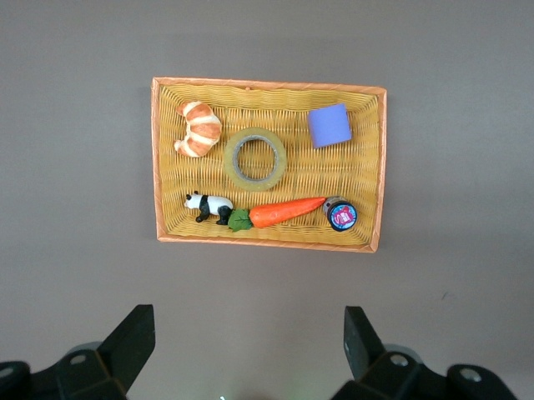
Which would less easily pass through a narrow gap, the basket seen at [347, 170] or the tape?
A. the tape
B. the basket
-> B
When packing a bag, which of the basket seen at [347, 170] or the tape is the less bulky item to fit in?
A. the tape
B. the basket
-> A
